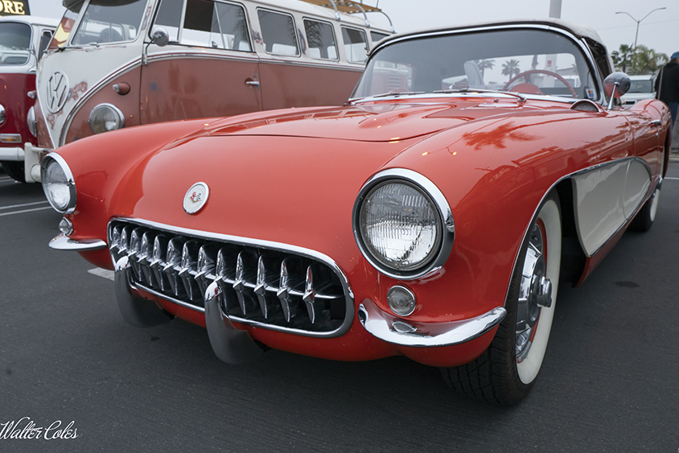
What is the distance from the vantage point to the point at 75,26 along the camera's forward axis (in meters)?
5.02

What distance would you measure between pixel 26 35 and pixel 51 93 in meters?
1.77

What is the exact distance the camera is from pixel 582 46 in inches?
114

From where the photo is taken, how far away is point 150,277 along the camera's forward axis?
6.25ft

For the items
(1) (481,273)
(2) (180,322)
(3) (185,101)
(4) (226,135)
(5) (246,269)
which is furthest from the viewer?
(3) (185,101)

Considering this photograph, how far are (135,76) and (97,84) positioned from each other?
1.06 ft

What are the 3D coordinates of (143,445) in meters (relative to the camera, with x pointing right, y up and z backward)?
(-0.60, -0.67, -1.66)

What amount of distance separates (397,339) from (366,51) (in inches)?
257

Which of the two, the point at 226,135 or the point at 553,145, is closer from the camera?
the point at 553,145

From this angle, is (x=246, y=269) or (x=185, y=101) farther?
(x=185, y=101)

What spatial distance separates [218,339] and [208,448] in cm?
33

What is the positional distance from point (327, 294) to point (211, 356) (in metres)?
0.88

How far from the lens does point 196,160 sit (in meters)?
1.96

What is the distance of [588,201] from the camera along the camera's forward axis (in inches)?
81.3

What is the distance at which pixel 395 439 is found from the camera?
168cm

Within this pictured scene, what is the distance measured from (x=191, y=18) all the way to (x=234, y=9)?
0.61m

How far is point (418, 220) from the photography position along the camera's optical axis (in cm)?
136

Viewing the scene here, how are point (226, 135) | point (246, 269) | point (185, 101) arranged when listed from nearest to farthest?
point (246, 269), point (226, 135), point (185, 101)

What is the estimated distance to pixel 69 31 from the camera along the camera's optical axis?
506 centimetres

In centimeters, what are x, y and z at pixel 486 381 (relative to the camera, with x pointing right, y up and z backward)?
(46, -48, -168)

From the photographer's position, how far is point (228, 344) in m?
1.65

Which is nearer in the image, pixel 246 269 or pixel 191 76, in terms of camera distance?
pixel 246 269

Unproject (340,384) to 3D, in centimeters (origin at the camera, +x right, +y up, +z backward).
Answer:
(0, -58, -199)
